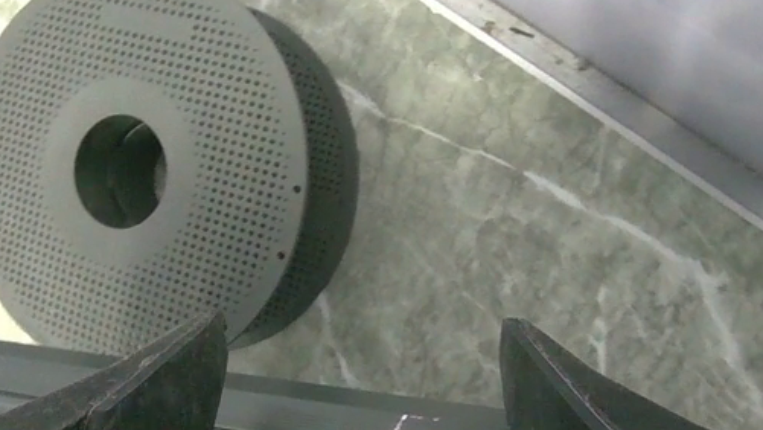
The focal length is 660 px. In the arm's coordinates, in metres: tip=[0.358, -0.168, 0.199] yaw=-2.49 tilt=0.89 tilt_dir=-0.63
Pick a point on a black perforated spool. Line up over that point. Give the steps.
Black perforated spool: at (139, 157)
Where the gripper would land: (504, 273)
Error right in the image ≈ -0.184 m
Error up in the image ≈ 0.059 m
Image right, in the arm's axes = (cos(yaw), sin(yaw)) = (cos(-2.49), sin(-2.49)) = (-0.795, -0.606)
Image up, in the arm's axes = (-sin(yaw), cos(yaw)) = (0.606, -0.795)
Move = error right * image right + error up * image up = -0.184 * (-0.795, -0.606) + 0.059 * (0.606, -0.795) = (0.182, 0.065) m
Target = tip + move = (0.358, -0.168) + (0.182, 0.065) = (0.540, -0.103) m
Distance to move = sqrt(0.182^2 + 0.065^2) = 0.193 m
Lined up before the move (within 0.02 m)? 0.193 >= 0.02, so no
